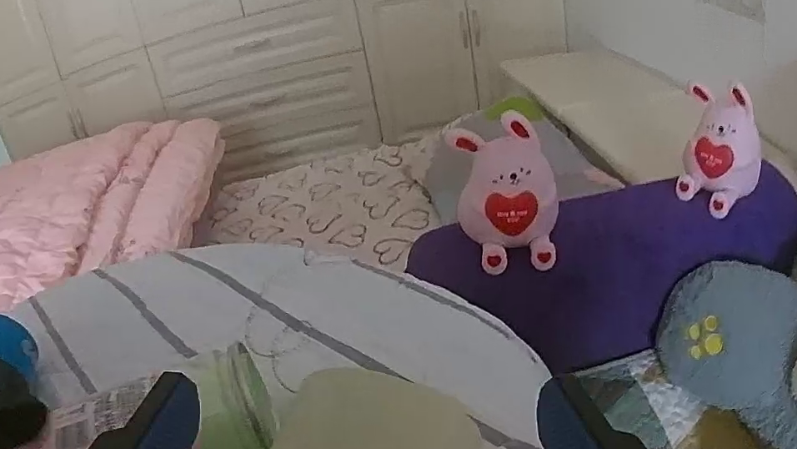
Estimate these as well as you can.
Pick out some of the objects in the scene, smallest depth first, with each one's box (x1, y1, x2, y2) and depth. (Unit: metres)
- pink rabbit toy: [675, 83, 762, 219]; 0.512 m
- pink rabbit toy: [445, 111, 559, 275]; 0.514 m

